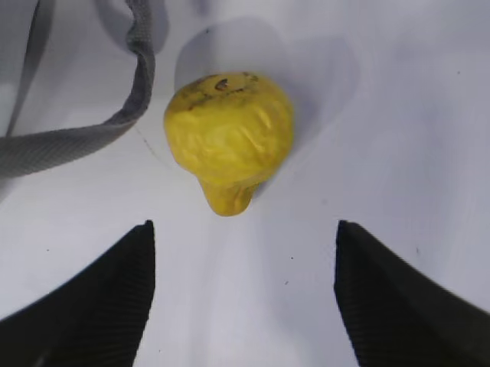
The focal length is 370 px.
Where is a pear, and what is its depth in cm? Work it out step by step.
Position in the image: (230, 137)
Opposite edges: (185, 169), (285, 94)
Span in the image = sqrt((285 - 185)^2 + (169 - 94)^2) = 125 px
Real span ≈ 6.8 cm
Depth = focal length * real span / span in the image = 370 * 6.8 / 125 = 20.1 cm
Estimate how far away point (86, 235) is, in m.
0.291
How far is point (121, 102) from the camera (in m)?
0.271
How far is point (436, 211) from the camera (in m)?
0.252
